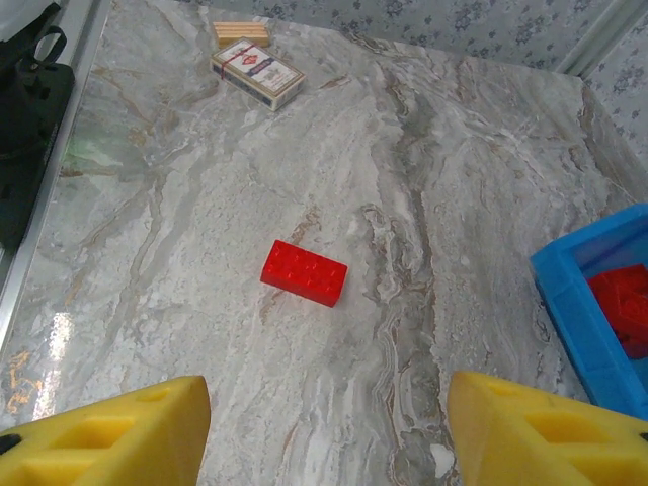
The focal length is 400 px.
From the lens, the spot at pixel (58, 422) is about 6.9 cm away.
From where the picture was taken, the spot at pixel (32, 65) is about 35.9 cm away.
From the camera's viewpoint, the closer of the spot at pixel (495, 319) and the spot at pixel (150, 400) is the spot at pixel (150, 400).
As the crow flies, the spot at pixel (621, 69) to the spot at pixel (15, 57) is 78.7 cm.
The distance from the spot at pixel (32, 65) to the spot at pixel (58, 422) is 41.3 cm.
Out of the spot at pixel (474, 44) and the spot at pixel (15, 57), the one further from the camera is the spot at pixel (474, 44).
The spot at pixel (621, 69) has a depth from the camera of 62.7 cm.
